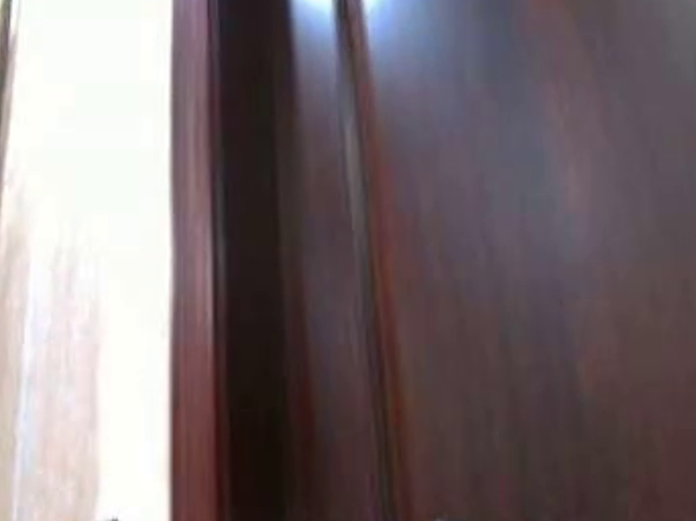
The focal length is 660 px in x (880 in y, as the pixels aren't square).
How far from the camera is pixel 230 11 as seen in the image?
2.890 feet

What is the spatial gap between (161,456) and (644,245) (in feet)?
1.66

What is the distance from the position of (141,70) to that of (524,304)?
0.60m

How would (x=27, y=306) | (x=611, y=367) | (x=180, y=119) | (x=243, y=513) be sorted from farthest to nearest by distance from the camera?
(x=27, y=306)
(x=180, y=119)
(x=243, y=513)
(x=611, y=367)

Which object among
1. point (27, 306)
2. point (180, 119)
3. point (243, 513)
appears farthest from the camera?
point (27, 306)

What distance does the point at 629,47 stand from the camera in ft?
2.04

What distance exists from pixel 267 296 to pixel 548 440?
344 millimetres

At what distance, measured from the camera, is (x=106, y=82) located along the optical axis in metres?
1.00

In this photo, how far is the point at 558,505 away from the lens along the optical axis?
0.56 m

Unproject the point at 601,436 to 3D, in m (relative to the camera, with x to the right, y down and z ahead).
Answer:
(0.195, 0.105, 0.551)

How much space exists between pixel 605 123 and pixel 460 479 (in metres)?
0.26

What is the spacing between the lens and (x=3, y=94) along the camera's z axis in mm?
1039

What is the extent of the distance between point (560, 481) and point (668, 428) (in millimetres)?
83

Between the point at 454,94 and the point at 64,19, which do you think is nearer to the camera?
the point at 454,94

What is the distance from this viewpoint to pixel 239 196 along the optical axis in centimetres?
79.5

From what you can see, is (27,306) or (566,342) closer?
(566,342)

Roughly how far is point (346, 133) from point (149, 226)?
0.897 feet

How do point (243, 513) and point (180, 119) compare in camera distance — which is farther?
point (180, 119)

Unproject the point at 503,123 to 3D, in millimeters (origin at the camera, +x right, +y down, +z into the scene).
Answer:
(145, -98, 680)

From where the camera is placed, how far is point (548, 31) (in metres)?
0.67

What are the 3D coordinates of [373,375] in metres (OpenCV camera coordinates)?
(0.023, 0.090, 0.695)

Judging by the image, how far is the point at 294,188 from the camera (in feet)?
2.74

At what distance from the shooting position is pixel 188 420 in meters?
0.69
